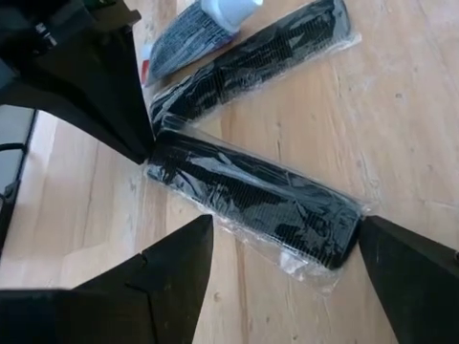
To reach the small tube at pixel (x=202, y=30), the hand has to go left.
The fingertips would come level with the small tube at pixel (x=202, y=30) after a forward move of 83 millimetres.
